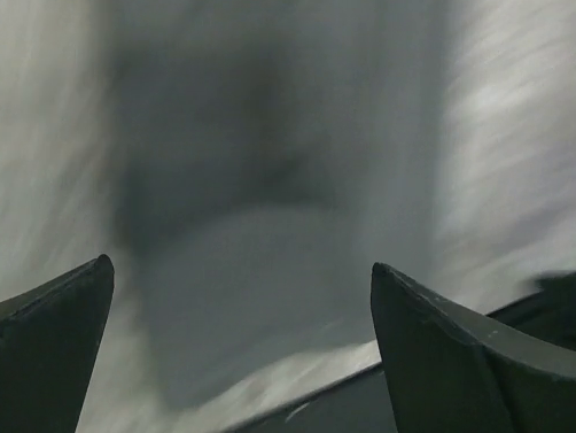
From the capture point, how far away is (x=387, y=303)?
0.430 feet

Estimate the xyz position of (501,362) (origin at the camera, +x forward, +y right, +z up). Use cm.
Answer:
(7.2, 3.4, -2.3)

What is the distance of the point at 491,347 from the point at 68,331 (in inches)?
3.84

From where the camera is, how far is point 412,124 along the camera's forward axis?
260 millimetres

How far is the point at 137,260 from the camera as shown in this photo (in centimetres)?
20.0

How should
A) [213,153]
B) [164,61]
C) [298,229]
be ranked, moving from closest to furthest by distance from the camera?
[164,61] → [213,153] → [298,229]

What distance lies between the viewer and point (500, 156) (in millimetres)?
311

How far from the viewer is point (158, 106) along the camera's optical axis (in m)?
0.183

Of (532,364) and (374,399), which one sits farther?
(374,399)

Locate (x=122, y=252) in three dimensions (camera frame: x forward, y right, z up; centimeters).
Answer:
(19.5, -7.4, -1.6)

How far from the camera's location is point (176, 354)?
0.228 meters

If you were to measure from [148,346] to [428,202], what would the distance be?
0.614 ft

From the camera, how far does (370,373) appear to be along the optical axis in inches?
12.40

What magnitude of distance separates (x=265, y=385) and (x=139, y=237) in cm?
12.8

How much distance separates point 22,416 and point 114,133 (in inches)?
4.58

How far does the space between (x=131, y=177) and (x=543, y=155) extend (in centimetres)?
29.3

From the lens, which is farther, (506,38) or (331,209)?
(506,38)

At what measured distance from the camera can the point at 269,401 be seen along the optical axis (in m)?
0.274

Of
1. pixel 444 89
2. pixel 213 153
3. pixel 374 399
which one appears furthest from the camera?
pixel 374 399

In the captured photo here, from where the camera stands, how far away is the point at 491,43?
0.272 m

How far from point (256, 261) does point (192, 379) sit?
0.073m

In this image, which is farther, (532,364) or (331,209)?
(331,209)

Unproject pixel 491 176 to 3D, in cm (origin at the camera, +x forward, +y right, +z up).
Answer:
(31.3, 13.8, 2.7)
